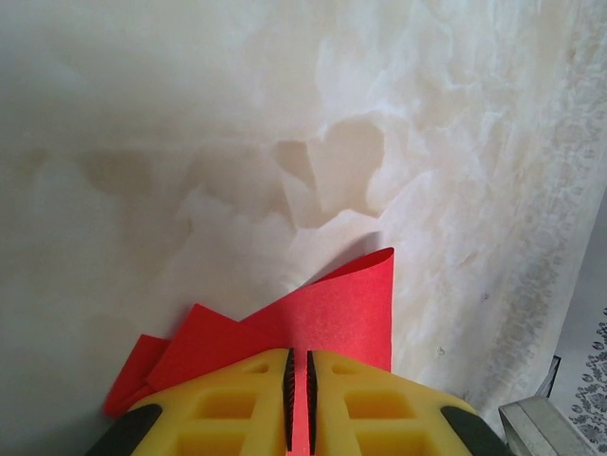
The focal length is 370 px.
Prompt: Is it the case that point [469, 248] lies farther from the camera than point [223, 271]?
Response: Yes.

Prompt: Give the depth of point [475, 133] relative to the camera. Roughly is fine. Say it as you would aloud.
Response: Fifteen centimetres.

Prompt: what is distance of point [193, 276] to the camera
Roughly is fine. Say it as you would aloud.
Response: Seven centimetres.

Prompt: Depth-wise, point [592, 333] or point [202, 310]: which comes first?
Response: Point [202, 310].

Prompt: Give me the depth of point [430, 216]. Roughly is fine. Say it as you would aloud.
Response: Fourteen centimetres.

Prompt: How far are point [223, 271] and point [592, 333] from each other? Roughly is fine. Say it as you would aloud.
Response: Seventy-three centimetres.

